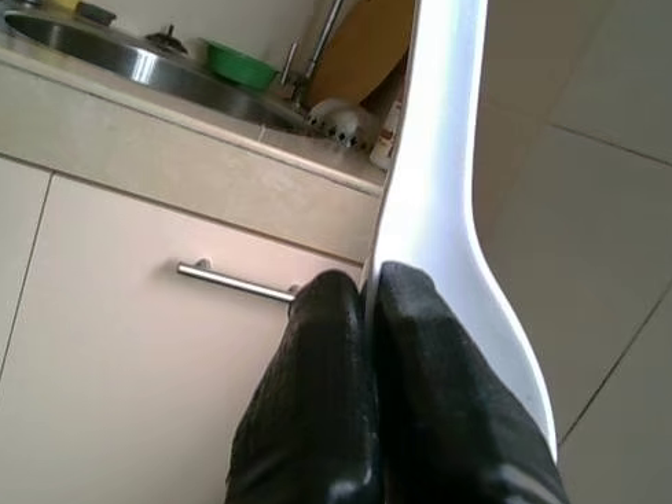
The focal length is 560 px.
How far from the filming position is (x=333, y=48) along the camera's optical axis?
981 millimetres

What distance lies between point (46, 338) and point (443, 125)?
510mm

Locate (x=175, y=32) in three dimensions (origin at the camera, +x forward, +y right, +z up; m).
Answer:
(0.952, -0.280, 0.382)

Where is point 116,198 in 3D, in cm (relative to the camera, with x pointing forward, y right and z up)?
(47.1, -19.0, 4.6)

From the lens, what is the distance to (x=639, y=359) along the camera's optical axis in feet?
1.28

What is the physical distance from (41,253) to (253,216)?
18.8 centimetres

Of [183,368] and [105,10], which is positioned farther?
[105,10]

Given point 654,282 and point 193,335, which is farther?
point 193,335

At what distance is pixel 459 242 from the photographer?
11.4cm

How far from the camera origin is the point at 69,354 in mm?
527

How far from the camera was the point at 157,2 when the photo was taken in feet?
3.04

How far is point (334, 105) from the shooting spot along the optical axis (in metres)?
0.78

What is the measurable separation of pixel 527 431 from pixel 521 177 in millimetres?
520

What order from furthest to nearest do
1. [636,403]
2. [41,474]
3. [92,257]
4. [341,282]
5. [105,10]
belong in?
[105,10], [41,474], [92,257], [636,403], [341,282]

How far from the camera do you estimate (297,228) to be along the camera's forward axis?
527mm

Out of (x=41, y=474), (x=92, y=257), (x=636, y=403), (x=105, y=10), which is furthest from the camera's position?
(x=105, y=10)

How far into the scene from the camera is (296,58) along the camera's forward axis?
1026mm

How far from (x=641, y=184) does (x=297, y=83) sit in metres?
0.65

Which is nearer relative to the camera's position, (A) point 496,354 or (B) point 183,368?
(A) point 496,354

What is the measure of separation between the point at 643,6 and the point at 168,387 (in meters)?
0.56

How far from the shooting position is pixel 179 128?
0.46 metres

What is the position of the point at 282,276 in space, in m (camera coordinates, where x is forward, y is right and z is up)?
(0.546, -0.053, -0.024)

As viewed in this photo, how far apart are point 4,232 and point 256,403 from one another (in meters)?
0.48
